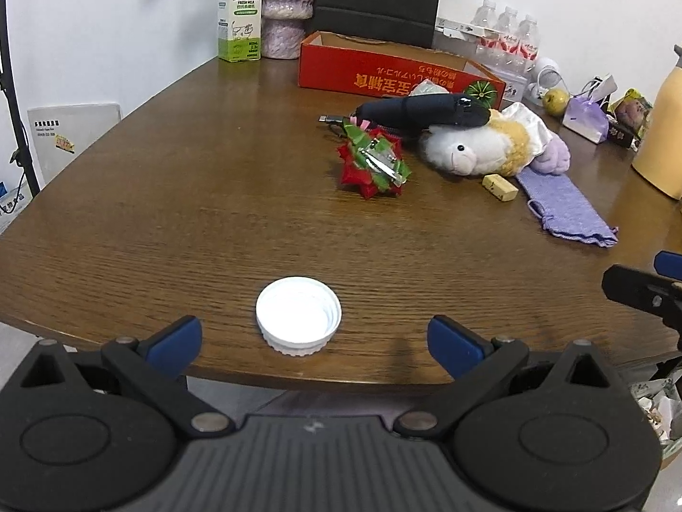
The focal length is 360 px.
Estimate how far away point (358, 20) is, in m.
0.65
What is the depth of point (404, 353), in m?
0.17
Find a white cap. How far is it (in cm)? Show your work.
Location: (298, 317)
Endpoints: (255, 316), (341, 316)
Apparent span = 341 − 255 = 86 px
Actual span ≈ 4.1 cm
Depth = focal length × actual span ÷ apparent span = 360 × 4.1 ÷ 86 = 17.2 cm
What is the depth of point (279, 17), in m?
0.64
